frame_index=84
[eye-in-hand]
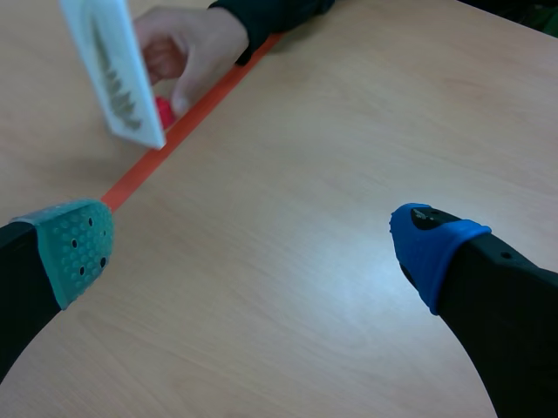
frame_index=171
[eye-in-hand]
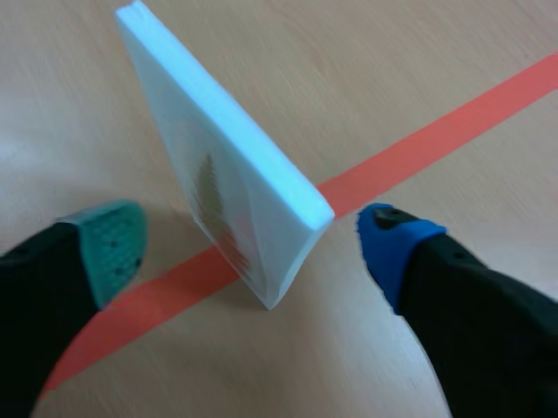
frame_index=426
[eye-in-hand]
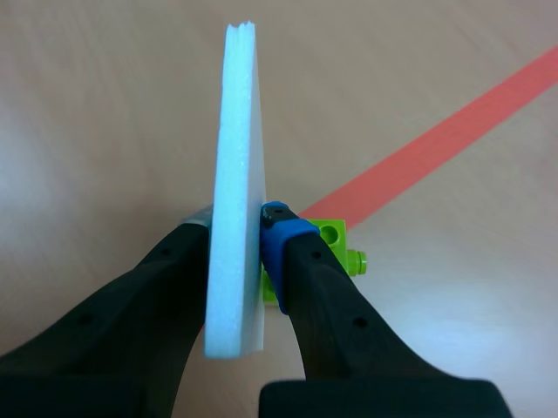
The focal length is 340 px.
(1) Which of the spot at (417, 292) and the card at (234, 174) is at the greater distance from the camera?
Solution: It's the spot at (417, 292).
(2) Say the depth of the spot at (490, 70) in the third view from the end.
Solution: The depth is 45.3 centimetres.
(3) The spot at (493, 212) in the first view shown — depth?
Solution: 35.2 centimetres, roughly.
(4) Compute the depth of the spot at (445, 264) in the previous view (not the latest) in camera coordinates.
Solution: 8.3 centimetres.
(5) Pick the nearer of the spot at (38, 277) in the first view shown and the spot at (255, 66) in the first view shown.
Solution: The spot at (38, 277) in the first view shown is closer.
